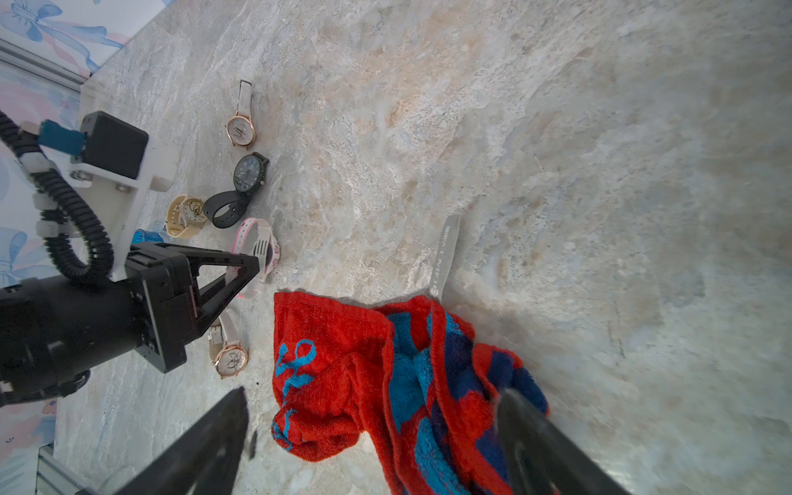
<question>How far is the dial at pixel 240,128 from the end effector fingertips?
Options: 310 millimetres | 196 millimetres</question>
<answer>310 millimetres</answer>
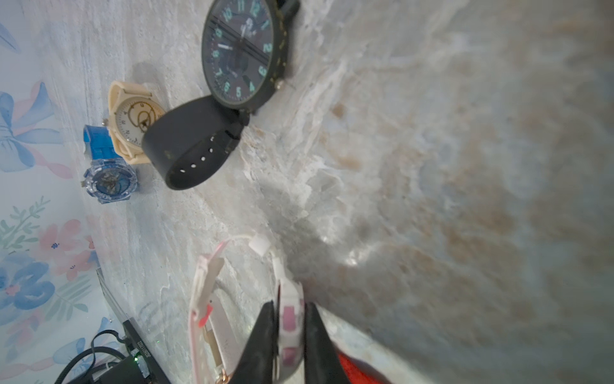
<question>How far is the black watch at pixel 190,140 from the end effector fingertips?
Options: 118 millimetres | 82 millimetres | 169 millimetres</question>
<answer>82 millimetres</answer>
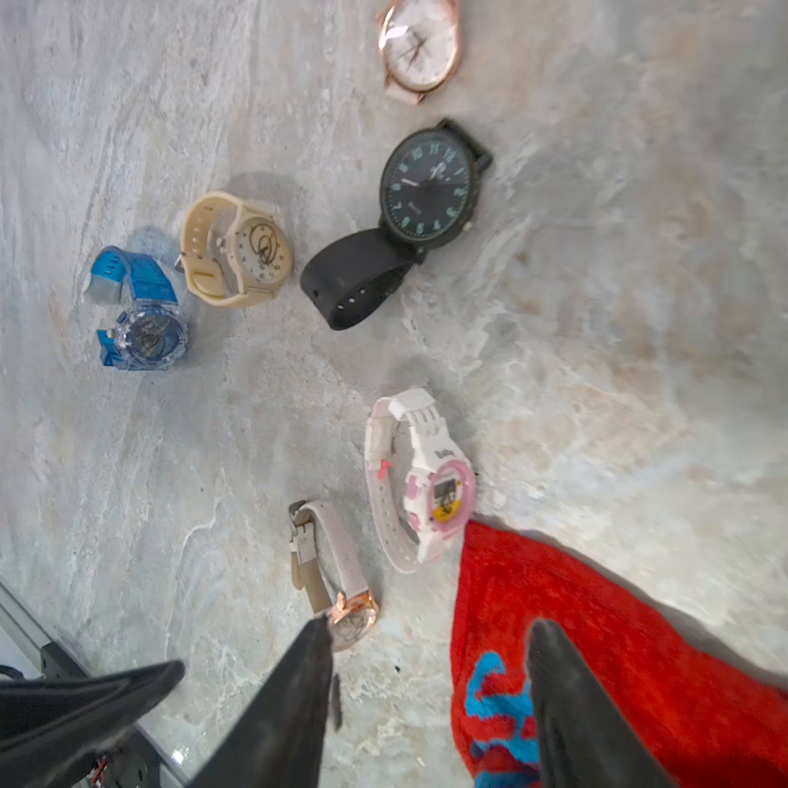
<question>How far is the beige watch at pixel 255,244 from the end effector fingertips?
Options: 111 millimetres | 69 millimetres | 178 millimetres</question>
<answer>178 millimetres</answer>
